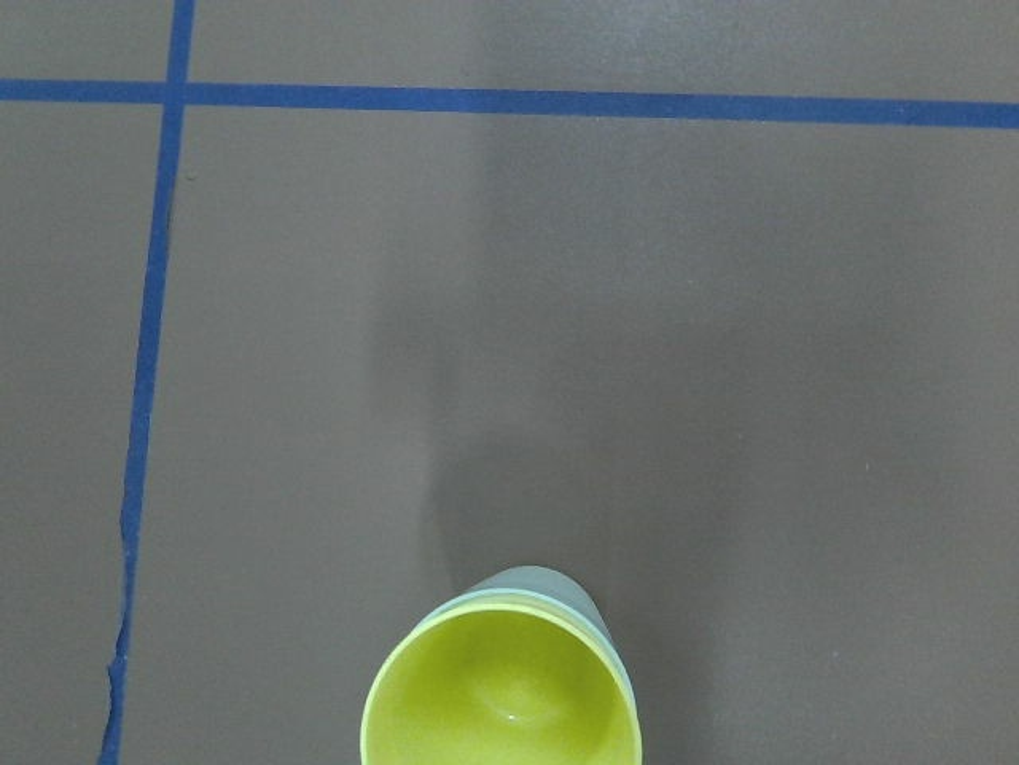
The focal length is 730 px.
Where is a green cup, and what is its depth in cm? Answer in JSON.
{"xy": [511, 676], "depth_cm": 28.6}
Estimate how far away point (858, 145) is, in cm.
29.2
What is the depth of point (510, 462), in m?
0.305
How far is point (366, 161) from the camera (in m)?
0.317
